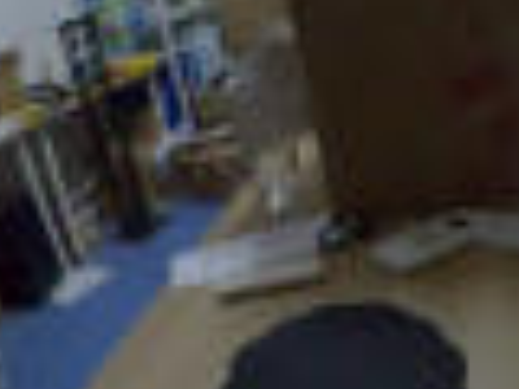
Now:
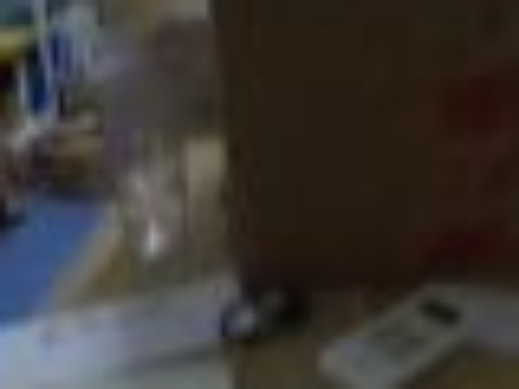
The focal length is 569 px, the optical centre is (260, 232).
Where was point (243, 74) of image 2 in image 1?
[319, 80]
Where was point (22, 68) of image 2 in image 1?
[155, 86]
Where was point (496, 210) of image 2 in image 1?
[499, 156]
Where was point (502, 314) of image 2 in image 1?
[505, 225]
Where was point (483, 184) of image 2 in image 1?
[486, 138]
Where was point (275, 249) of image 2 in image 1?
[352, 191]
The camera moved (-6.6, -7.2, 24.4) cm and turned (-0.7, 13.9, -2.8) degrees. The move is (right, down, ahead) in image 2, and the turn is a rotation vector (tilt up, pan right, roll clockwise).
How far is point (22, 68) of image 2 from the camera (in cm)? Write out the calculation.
Same point in image 1: (155, 86)
Lens distortion: too large to triangulate
Estimated depth ≈ 272.2 cm
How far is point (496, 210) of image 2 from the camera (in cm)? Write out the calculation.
Same point in image 1: (499, 156)
Lens distortion: too large to triangulate
Estimated depth ≈ 44.9 cm
